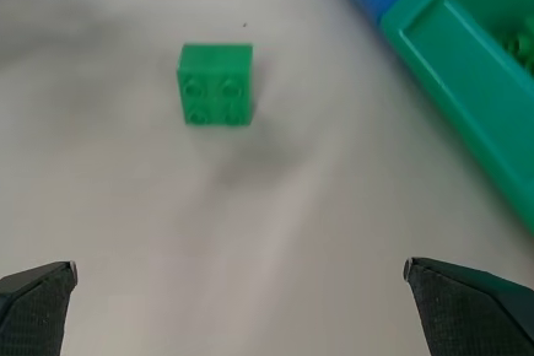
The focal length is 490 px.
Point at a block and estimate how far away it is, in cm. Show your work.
Position in the image: (216, 84)
Opposite edges: (213, 124), (214, 44)
Size in pixels = √((214 − 213)² + (124 − 44)²) = 80 px
True size ≈ 3.6 cm
Depth = focal length × true size / size in pixels = 490 × 3.6 / 80 = 22.1 cm
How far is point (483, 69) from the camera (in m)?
0.186
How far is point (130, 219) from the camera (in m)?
0.211
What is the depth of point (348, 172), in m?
0.212
